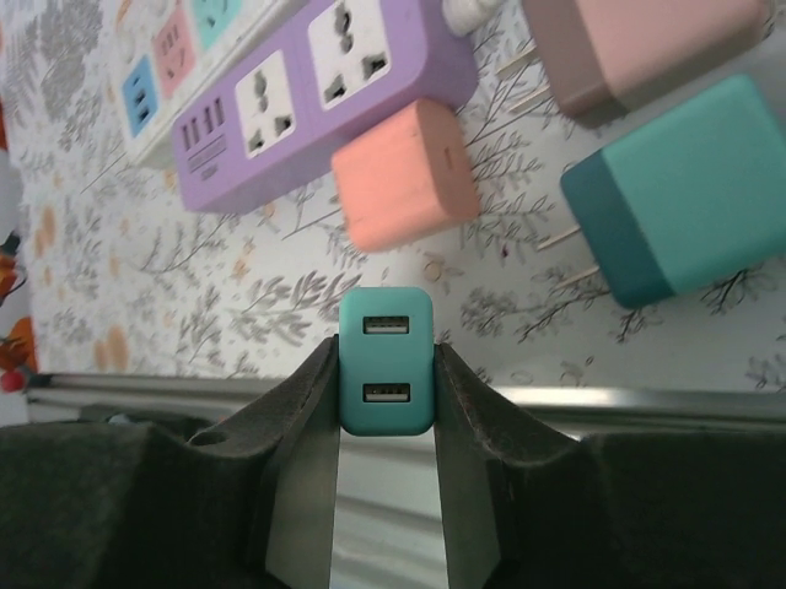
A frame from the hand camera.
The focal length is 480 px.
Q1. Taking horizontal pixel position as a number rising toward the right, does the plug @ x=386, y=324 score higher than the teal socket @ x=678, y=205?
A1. no

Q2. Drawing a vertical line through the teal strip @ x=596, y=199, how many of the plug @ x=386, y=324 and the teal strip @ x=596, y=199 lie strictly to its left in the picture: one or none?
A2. one

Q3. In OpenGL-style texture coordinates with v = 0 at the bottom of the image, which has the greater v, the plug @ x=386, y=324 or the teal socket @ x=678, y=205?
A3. the teal socket

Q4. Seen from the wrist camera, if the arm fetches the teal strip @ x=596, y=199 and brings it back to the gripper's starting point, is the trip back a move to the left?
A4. yes

